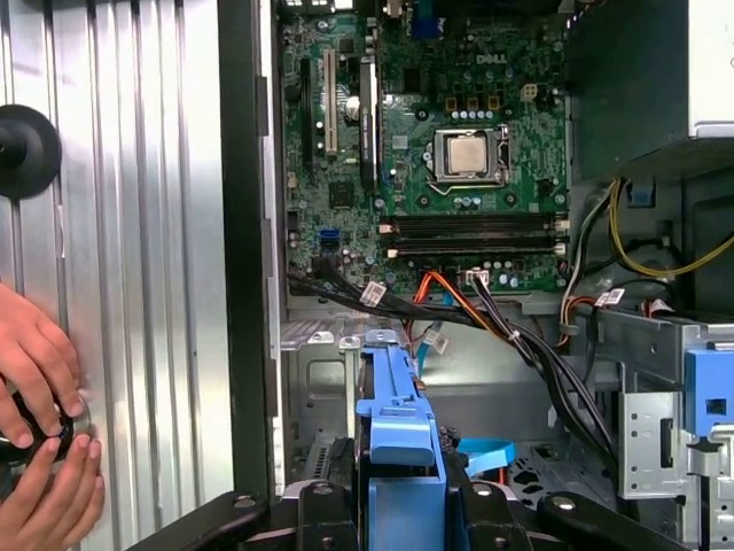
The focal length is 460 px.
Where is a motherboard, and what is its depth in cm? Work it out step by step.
Position in the image: (427, 121)
Edges: (284, 151), (564, 148)
Size in pixels = √((564 - 284)² + (151 - 148)²) = 280 px
True size ≈ 24.2 cm
Depth = focal length · true size / size in pixels = 460 · 24.2 / 280 = 39.8 cm
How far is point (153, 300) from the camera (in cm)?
41.5
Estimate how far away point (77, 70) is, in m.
0.410
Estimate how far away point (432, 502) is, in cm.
11.2
